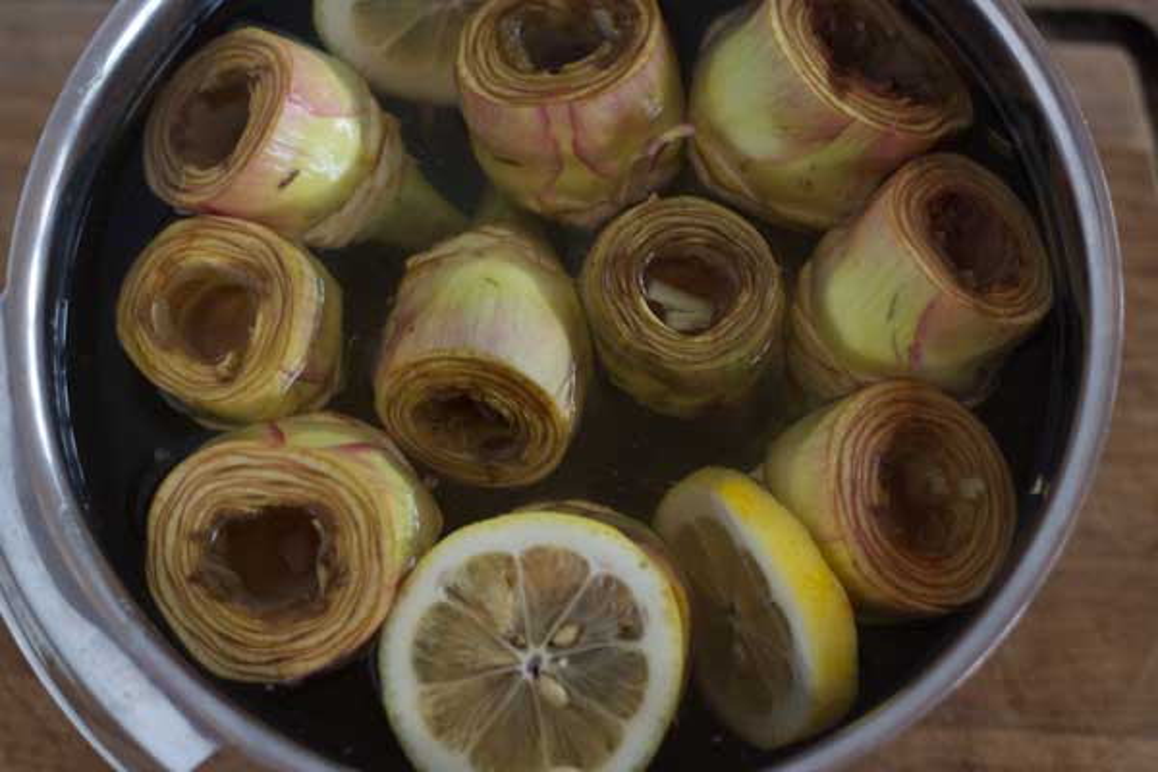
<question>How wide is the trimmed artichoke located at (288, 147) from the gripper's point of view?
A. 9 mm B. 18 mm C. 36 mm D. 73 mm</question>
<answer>C. 36 mm</answer>
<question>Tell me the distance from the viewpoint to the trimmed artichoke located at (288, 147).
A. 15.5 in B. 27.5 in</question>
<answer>A. 15.5 in</answer>
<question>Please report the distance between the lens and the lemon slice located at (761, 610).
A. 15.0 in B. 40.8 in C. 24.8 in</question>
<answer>A. 15.0 in</answer>
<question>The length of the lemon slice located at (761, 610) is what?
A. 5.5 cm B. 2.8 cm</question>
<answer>A. 5.5 cm</answer>
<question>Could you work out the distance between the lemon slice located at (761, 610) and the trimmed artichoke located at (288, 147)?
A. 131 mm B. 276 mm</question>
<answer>A. 131 mm</answer>
